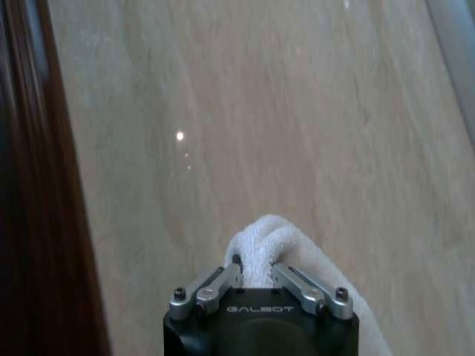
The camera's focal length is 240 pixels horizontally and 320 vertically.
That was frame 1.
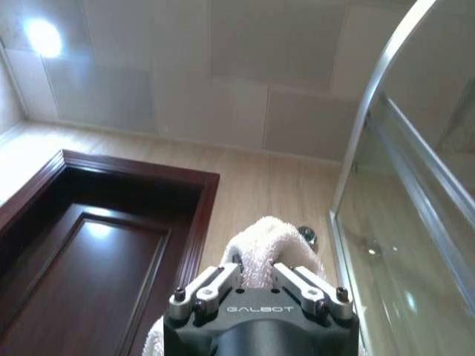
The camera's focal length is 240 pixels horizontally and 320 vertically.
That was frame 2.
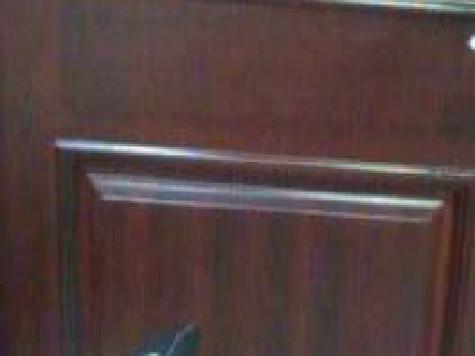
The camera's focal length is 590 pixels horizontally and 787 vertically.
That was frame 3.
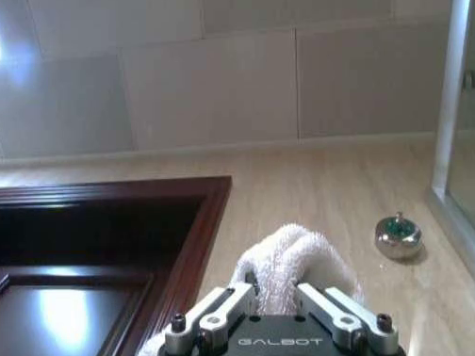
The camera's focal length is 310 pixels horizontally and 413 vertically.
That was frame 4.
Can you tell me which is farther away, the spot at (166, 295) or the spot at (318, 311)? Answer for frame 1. The spot at (166, 295).
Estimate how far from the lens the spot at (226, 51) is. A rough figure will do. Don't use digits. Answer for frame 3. Sixty-three centimetres.
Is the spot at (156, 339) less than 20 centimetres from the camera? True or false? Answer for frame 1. False.
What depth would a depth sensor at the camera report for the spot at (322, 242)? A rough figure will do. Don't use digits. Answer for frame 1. Thirty-one centimetres.
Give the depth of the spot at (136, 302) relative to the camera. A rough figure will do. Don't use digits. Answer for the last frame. Eighty centimetres.
